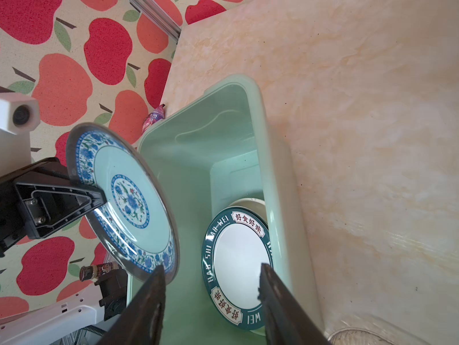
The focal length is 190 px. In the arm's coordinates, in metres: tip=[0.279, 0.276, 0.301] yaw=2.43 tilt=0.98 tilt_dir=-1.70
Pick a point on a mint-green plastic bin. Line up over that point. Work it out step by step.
Mint-green plastic bin: pixel (276, 167)
Going straight down, the gripper lands at: (282, 257)
Gap right in the picture ~ -0.001 m
Gap up in the picture ~ 0.078 m
Picture right, in the arm's axes = (cos(yaw), sin(yaw)) = (cos(2.43), sin(2.43)) = (-0.757, 0.653)
Picture up, in the arm's axes = (-sin(yaw), cos(yaw)) = (-0.653, -0.757)
Move = gap right * picture right + gap up * picture up = -0.001 * (-0.757, 0.653) + 0.078 * (-0.653, -0.757) = (-0.050, -0.060) m
New position = tip + move = (0.279, 0.276) + (-0.050, -0.060) = (0.229, 0.216) m
Length of the move = sqrt((-0.050)**2 + (-0.060)**2) = 0.078 m
Lined up to begin with (within 0.02 m)? 0.078 >= 0.02, so no
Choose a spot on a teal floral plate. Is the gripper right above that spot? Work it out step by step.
Teal floral plate: pixel (124, 197)
Going straight down, the gripper lands at: (282, 257)
Gap right in the picture ~ -0.118 m
Gap up in the picture ~ 0.048 m
Picture right, in the arm's axes = (cos(yaw), sin(yaw)) = (cos(2.43), sin(2.43)) = (-0.757, 0.653)
Picture up, in the arm's axes = (-sin(yaw), cos(yaw)) = (-0.653, -0.757)
Move = gap right * picture right + gap up * picture up = -0.118 * (-0.757, 0.653) + 0.048 * (-0.653, -0.757) = (0.058, -0.113) m
New position = tip + move = (0.279, 0.276) + (0.058, -0.113) = (0.337, 0.163) m
Length of the move = sqrt(0.058**2 + (-0.113)**2) = 0.127 m
Lined up (within 0.02 m)? 0.127 >= 0.02, so no
